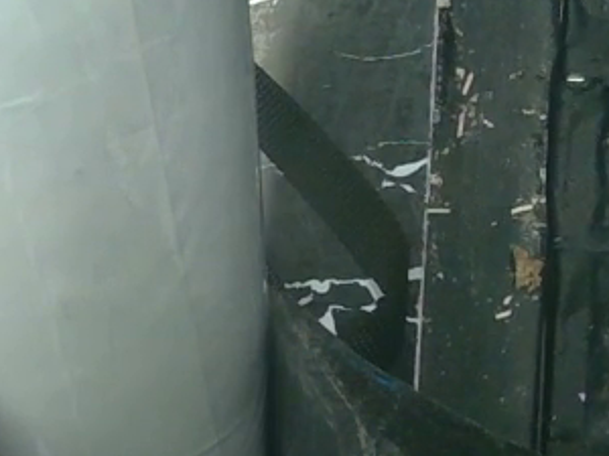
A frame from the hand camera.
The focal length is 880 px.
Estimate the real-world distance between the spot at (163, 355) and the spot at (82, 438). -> 1.5 centimeters
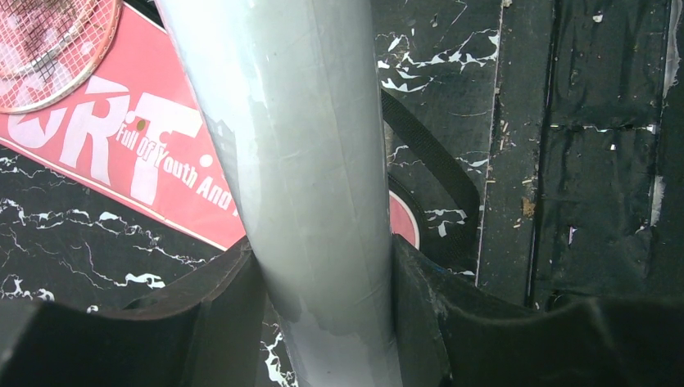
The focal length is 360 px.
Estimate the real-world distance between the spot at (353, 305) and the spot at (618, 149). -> 22.7 centimeters
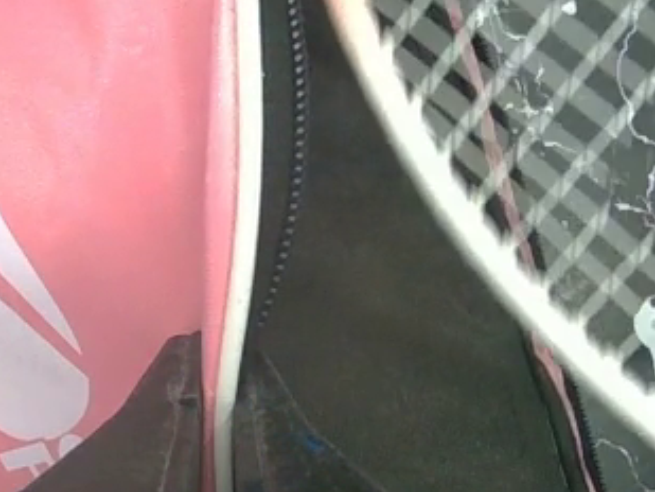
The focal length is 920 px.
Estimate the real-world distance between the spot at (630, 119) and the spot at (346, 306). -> 10.1 centimeters
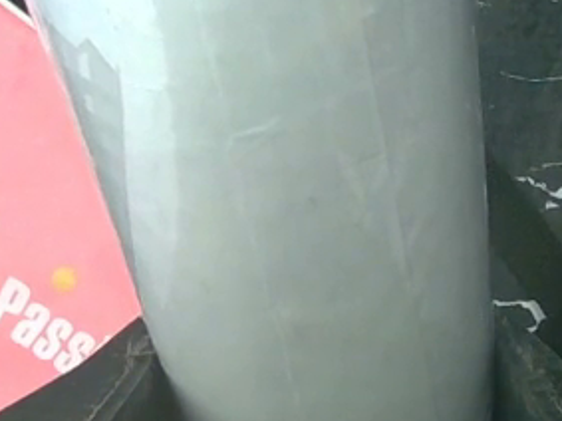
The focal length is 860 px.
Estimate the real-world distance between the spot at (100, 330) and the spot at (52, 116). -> 7.8 centimeters
